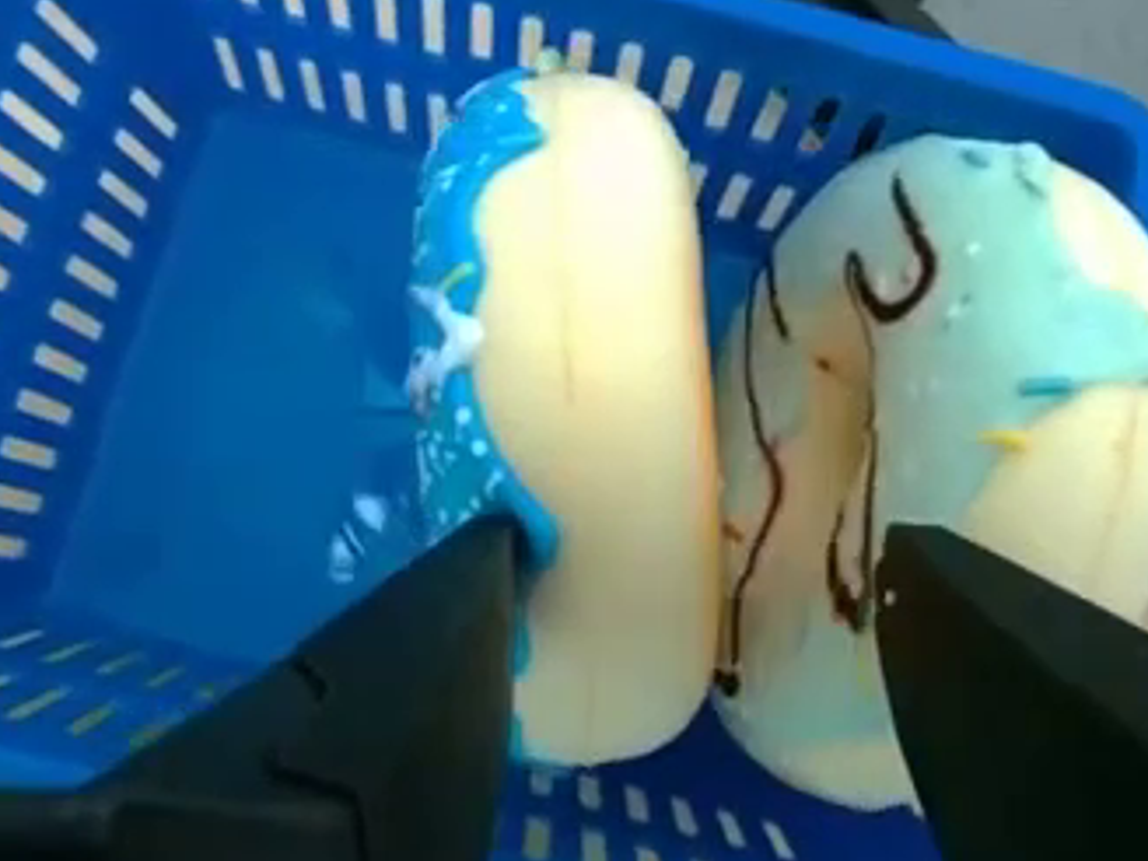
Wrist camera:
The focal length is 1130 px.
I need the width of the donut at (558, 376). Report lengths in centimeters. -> about 2.7 cm
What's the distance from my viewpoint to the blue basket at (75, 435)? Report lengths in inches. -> about 6.8 in
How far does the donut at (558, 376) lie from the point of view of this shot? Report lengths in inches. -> about 4.1 in
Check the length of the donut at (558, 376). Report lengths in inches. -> about 2.8 in
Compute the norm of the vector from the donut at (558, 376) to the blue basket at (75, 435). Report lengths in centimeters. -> about 10.4 cm
